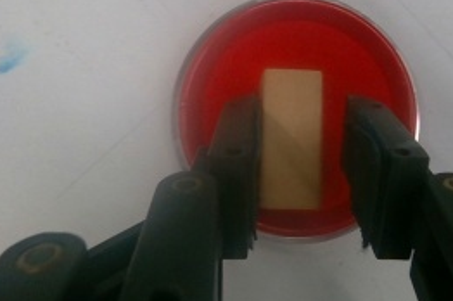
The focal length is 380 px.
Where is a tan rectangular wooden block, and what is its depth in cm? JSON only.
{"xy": [293, 137], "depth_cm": 9.6}
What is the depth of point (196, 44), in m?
0.134
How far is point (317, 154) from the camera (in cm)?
9.6
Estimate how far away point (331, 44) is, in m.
0.125
